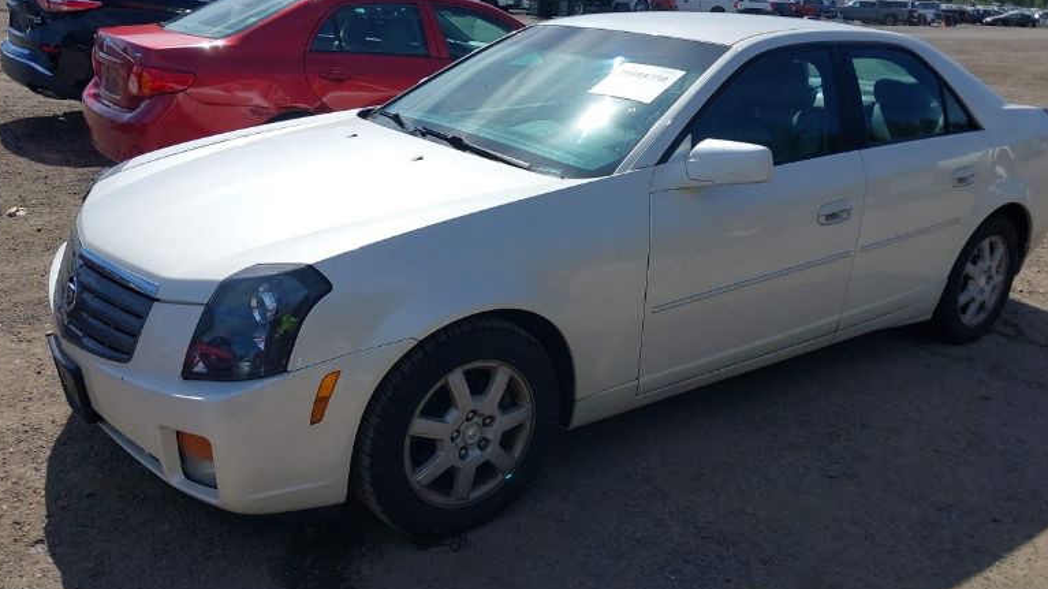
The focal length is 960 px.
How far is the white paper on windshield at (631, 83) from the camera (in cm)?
378.5
